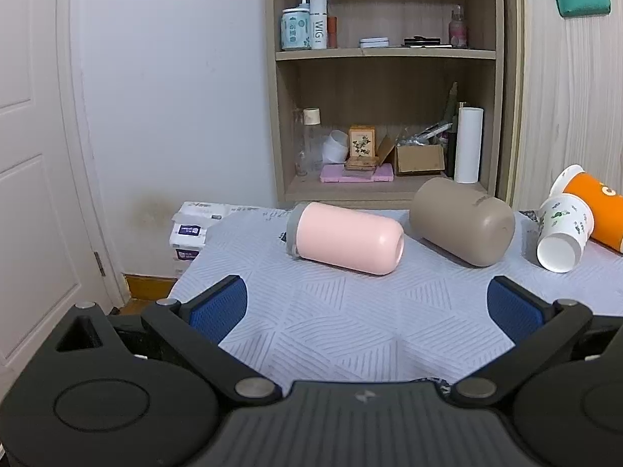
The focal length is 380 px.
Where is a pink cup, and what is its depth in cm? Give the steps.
Position in the image: (346, 238)
Edge pixels: (287, 224), (402, 250)
Size in pixels = sqrt((402 - 287)^2 + (250 - 224)^2) = 118 px
Actual size: about 12.1 cm
Distance = focal length * actual size / size in pixels = 380 * 12.1 / 118 = 39.0 cm
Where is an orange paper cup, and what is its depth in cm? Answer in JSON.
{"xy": [620, 224], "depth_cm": 38.4}
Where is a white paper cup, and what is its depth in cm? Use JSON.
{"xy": [564, 217], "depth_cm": 37.5}
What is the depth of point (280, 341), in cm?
28.9
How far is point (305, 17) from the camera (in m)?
0.72
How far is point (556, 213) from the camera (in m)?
0.39
